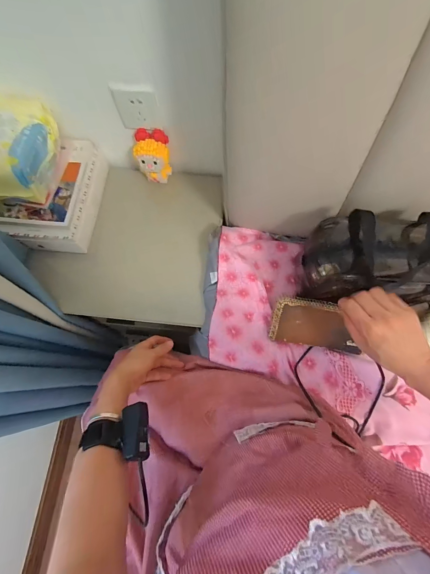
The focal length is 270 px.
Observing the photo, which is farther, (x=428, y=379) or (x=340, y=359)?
(x=340, y=359)

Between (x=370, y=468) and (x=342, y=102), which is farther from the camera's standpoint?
(x=342, y=102)

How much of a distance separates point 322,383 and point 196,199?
54.8cm

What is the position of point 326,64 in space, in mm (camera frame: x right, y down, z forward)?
(148, -294, 356)

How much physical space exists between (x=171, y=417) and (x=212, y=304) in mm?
235

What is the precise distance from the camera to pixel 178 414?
0.50 m

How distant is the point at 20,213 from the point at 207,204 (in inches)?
17.17

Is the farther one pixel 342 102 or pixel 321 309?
pixel 321 309

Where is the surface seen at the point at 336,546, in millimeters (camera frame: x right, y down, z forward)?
(82, 176, 182)

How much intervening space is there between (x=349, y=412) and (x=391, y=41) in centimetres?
57.8

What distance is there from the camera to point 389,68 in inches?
12.67

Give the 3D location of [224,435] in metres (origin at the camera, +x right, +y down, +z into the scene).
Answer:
(0.016, 0.247, 0.447)

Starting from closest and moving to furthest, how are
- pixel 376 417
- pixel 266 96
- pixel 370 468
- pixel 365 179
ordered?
1. pixel 370 468
2. pixel 266 96
3. pixel 365 179
4. pixel 376 417

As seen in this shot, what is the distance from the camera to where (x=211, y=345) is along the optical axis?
0.56 metres

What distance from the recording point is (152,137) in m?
0.60

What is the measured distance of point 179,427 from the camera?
19.30 inches

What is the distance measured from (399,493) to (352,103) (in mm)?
450

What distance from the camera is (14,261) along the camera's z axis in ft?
1.59

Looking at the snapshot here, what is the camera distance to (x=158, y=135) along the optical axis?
1.968 ft

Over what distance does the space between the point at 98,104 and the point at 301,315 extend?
0.66 meters

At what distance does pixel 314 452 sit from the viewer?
12.55 inches

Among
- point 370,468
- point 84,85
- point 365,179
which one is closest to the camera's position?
point 370,468

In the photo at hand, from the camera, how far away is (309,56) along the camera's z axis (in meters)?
0.36
